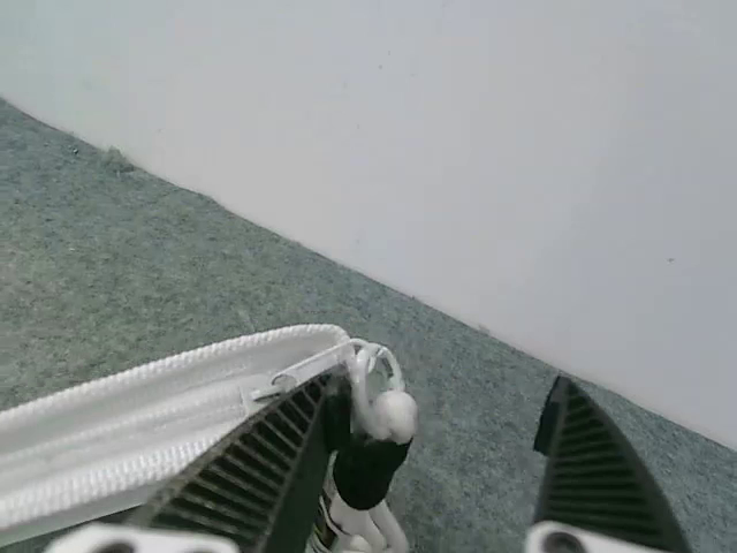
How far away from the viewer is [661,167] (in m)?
0.346

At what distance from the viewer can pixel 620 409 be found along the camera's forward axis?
414 millimetres

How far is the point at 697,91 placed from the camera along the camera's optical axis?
0.317 m

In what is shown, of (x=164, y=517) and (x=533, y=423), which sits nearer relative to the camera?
(x=164, y=517)

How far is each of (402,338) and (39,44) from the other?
434mm

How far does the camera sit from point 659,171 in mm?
348

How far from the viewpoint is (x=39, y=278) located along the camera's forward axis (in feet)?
1.177

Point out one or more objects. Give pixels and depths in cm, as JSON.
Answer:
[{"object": "white wall", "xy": [462, 139], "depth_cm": 39.1}]

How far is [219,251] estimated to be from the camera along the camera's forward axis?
435mm

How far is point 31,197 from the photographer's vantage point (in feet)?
1.392

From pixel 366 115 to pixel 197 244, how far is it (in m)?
0.175

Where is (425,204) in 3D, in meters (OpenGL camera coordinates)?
(0.039, 0.060, -0.428)

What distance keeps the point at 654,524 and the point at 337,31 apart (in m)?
0.380

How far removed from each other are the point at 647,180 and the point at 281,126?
0.285 meters

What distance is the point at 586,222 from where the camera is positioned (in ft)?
1.265

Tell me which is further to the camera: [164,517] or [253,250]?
[253,250]

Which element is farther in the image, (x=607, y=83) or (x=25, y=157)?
(x=25, y=157)

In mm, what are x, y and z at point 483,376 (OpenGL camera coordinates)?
(83, -79, -412)
